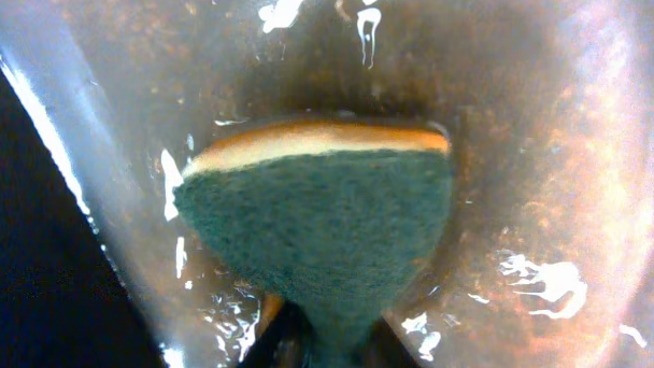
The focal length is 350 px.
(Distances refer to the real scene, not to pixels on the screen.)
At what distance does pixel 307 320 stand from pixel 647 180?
0.094m

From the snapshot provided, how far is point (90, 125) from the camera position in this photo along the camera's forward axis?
8.5 centimetres

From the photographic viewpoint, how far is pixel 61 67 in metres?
0.082

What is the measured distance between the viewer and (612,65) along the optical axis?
82 millimetres

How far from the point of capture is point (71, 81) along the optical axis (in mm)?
83

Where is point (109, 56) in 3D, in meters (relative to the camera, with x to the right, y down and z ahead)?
(-0.051, -0.030, 0.081)

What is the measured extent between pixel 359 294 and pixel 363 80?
0.051m

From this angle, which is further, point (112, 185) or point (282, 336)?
point (112, 185)

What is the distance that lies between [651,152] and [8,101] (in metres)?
0.158

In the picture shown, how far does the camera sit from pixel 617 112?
8.5 cm

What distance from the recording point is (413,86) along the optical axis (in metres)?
0.086

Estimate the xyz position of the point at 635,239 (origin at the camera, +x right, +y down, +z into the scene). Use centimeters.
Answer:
(8.5, 1.5, 9.5)

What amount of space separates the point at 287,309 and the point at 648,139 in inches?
3.85

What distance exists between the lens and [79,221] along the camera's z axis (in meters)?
0.090

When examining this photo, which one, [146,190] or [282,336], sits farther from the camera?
[146,190]

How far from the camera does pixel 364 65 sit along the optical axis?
0.085 metres
